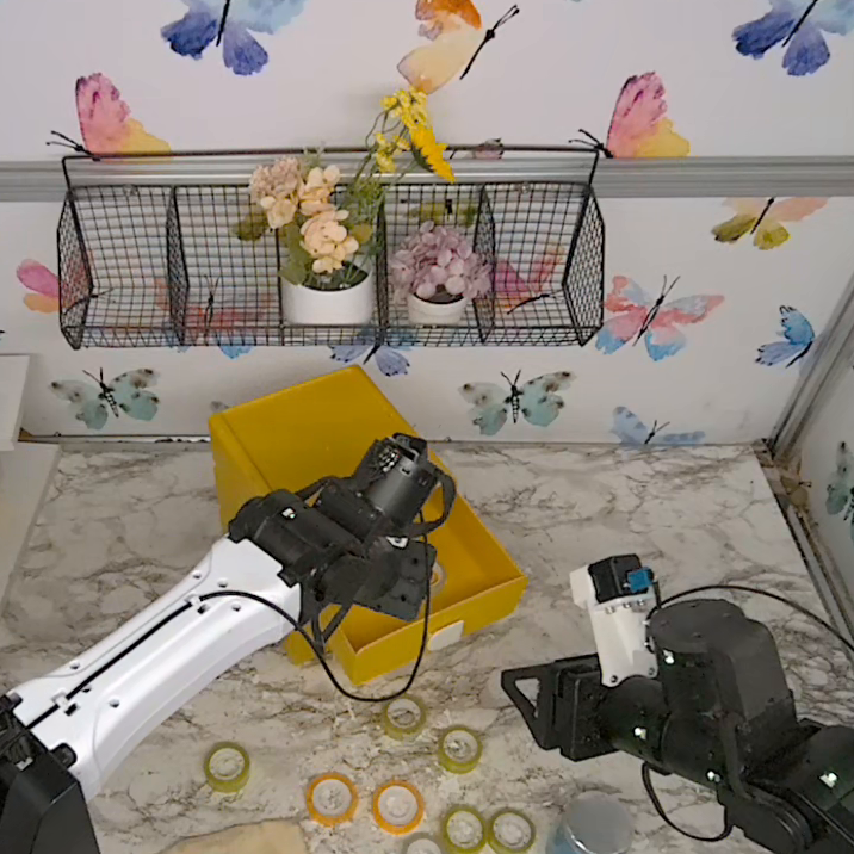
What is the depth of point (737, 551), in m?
1.13
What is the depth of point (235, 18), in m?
0.86
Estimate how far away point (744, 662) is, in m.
0.53
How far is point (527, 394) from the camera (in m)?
1.21
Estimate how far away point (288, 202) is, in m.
0.84
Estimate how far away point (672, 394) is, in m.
1.19
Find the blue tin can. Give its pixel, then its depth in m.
(591, 837), 0.812 m
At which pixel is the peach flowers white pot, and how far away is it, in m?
(320, 222), 0.822 m
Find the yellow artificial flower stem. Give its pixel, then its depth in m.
(403, 123), 0.833 m
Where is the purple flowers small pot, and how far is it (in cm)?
(435, 270), 88.9 cm
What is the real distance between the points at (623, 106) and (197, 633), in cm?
74.7
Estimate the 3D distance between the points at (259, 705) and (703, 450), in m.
0.72
